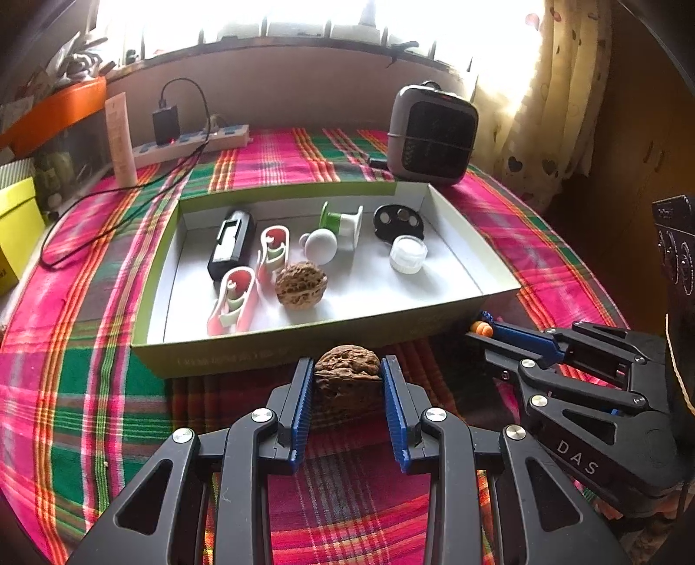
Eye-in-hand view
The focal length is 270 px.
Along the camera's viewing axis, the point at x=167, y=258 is 15.8 centimeters out.
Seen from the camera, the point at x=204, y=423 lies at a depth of 11.4 centimeters.
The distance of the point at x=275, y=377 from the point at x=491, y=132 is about 82.2 centimeters.
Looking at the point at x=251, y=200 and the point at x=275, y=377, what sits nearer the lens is the point at x=275, y=377.
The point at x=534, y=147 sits 55.5 centimeters from the camera.
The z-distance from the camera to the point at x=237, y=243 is 17.4 centimeters.
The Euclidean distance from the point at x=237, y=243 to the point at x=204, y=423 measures 11.9 centimeters.
